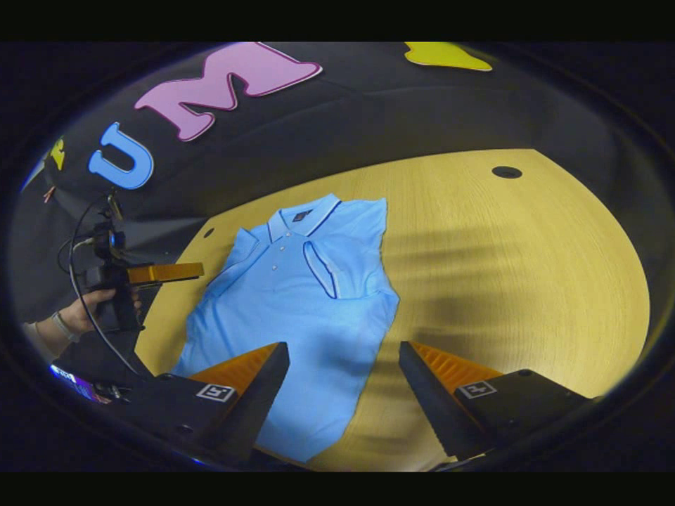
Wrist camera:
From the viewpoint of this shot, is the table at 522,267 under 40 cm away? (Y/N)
Y.
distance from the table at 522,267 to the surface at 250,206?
73.8 cm.
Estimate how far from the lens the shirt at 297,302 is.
31.4 cm.
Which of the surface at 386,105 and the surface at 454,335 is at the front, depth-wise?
The surface at 454,335.
